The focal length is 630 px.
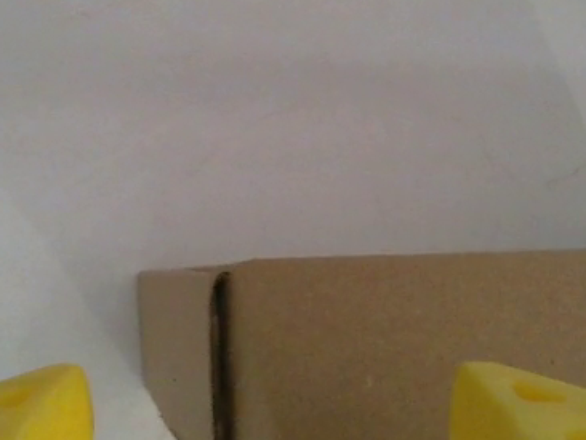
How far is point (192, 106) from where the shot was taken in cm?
29.9

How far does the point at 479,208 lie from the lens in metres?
0.345

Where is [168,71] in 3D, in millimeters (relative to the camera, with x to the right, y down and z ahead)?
(-60, -72, 297)

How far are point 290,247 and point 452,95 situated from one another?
12.7 cm

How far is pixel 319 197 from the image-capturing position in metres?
0.316

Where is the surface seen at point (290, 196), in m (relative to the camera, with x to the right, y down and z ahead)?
(-0.001, -0.012, 0.311)

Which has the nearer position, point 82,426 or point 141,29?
point 82,426

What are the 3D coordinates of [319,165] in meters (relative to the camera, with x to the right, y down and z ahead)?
(0.013, -0.028, 0.318)

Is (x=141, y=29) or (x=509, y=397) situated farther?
(x=141, y=29)

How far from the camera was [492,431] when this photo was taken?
83 mm

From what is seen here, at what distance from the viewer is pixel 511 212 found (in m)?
0.352

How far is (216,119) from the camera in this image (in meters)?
0.303

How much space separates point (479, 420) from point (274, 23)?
10.44 inches

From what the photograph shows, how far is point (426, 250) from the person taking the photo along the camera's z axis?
1.087ft

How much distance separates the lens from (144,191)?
289mm

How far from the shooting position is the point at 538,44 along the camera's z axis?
14.55 inches

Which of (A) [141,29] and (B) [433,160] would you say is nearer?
(A) [141,29]

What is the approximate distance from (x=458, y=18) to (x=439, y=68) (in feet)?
0.112

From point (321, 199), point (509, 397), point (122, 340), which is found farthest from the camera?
point (321, 199)

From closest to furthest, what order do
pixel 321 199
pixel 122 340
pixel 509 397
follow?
pixel 509 397
pixel 122 340
pixel 321 199

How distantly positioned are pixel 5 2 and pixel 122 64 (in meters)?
0.060

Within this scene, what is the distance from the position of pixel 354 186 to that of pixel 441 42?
0.100 m

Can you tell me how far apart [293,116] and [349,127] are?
1.21 inches
